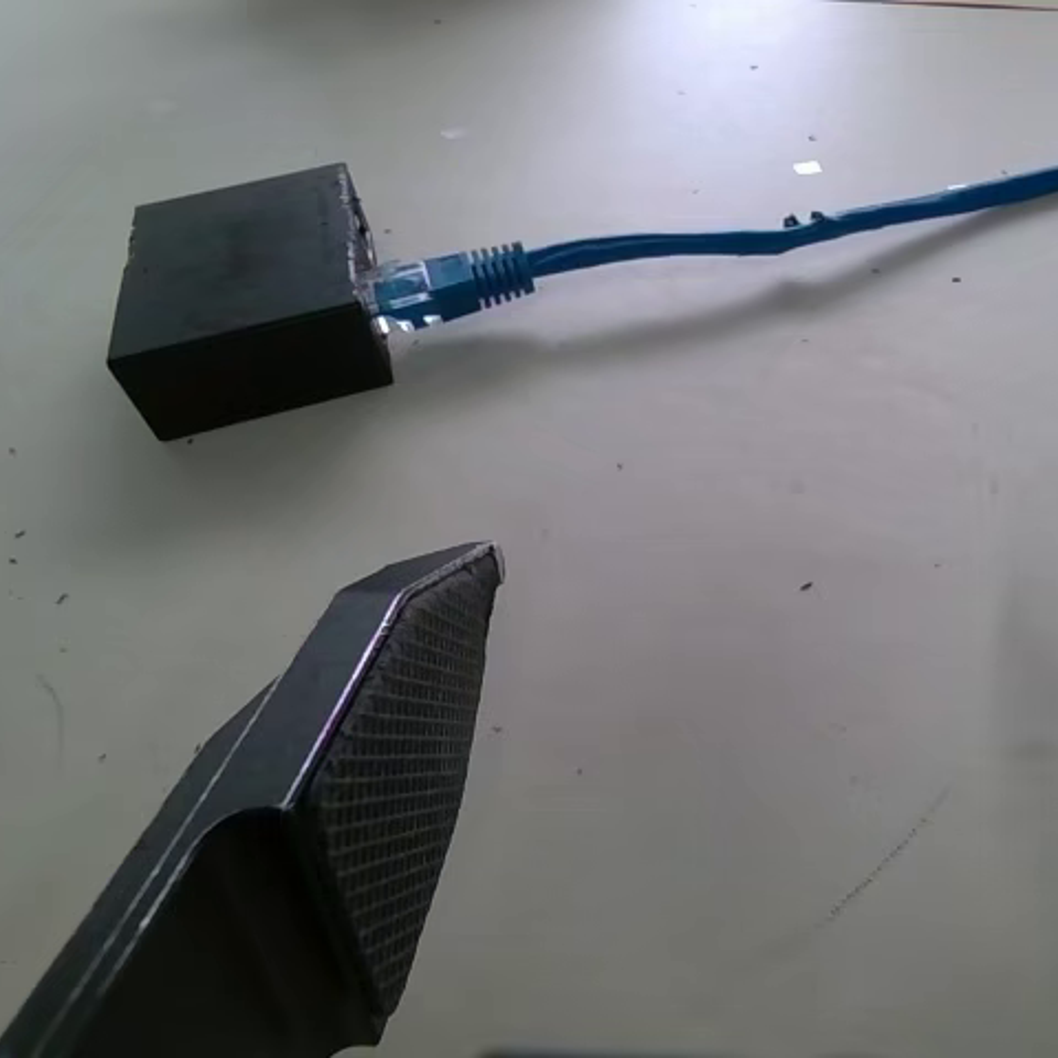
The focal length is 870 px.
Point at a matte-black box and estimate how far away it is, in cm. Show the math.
Location: (241, 320)
Edge pixels: (112, 331), (358, 278)
Apparent span = sqrt((358 - 112)**2 + (331 - 278)**2) = 252 px
True span ~ 4.1 cm
Distance from the camera = focal length * true span / apparent span = 870 * 4.1 / 252 = 14.2 cm
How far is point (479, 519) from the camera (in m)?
0.14
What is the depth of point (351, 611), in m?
0.07
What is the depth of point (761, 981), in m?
0.10
